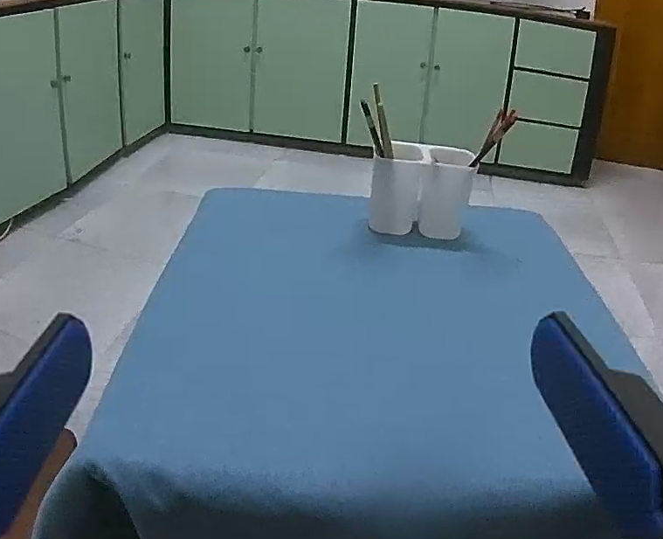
Prompt: What depth does the camera see the spot at (486, 359) at?
Response: 0.58 m from the camera.

Prompt: What depth does the camera see the spot at (38, 225) at?
Response: 1.73 m from the camera.

Prompt: What depth does the camera see the spot at (113, 137) at?
Response: 2.17 m from the camera.

Prompt: What depth does the camera see the spot at (618, 284) at?
Response: 1.67 m from the camera.

Prompt: What depth does the camera see the spot at (3, 124) at?
Response: 1.48 m from the camera.

Prompt: What depth does the camera see the spot at (240, 155) at?
Response: 2.46 m from the camera.

Prompt: Distance, the spot at (618, 284) to the spot at (224, 348)?
Response: They're about 1.56 m apart.

